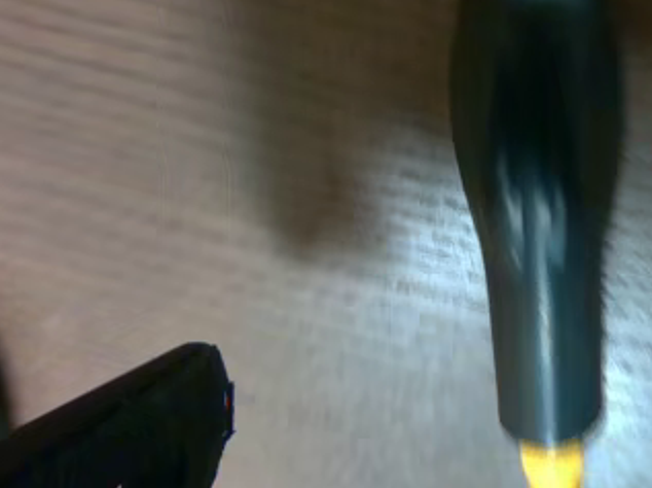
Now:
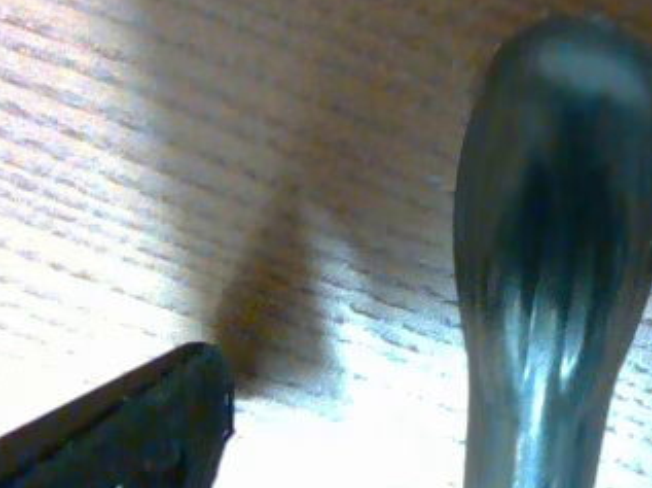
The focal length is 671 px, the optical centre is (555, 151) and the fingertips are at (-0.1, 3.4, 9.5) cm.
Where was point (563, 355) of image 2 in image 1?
[554, 230]
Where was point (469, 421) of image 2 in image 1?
[489, 294]
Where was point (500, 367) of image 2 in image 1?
[504, 246]
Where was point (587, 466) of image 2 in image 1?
[595, 325]
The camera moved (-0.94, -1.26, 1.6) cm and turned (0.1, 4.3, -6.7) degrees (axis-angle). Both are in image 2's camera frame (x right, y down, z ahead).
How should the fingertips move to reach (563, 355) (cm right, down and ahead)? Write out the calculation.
Match in image 1: (554, 230)
Lens distortion: small
Corrected for the turn = (554, 230) rotated by (-0.1, -4.3, 6.7) degrees = (494, 228)
Shift in y = 228 - 355 = -127 px
Pixels from centre = 228 - 151 = 77 px
Depth = (focal length * move down - pixels from centre * move ahead) / shift = (671 * (-1.26) - 77 * 1.6) / (-127) = (-845.46 - 123.2) / (-127) = -968.66 / (-127) = 7.6 cm
Right of the camera = (x - centre x) * depth / focal length = (563 - 555) * 7.6 / 671 = 0.1 cm
Down from the camera = (y - centre y) * depth / focal length = (355 - 151) * 7.6 / 671 = 2.3 cm
Offset = (right, down, depth) - fingertips = (0.1, 2.3, 7.6) - (-0.1, 3.4, 9.5) = (0.2, -1.1, -1.9) cm
Is that point where the fingertips would close? maybe
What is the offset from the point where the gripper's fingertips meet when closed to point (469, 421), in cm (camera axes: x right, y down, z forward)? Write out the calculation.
Match in image 1: (489, 294)
Lens distortion: small
Corrected for the turn = (489, 294) rotated by (-0.1, -4.3, 6.7) degrees = (421, 285)
Shift in y = 285 - 421 = -136 px
Pixels from centre = 285 - 151 = 134 px
Depth = (focal length * move down - pixels from centre * move ahead) / shift = (671 * (-1.26) - 134 * 1.6) / (-136) = (-845.46 - 214.4) / (-136) = -1059.86 / (-136) = 7.8 cm
Right of the camera = (x - centre x) * depth / focal length = (469 - 555) * 7.8 / 671 = -1.0 cm
Down from the camera = (y - centre y) * depth / focal length = (421 - 151) * 7.8 / 671 = 3.1 cm
Offset = (right, down, depth) - fingertips = (-1.0, 3.1, 7.8) - (-0.1, 3.4, 9.5) = (-0.9, -0.3, -1.7) cm
Is that point where the fingertips would close? yes
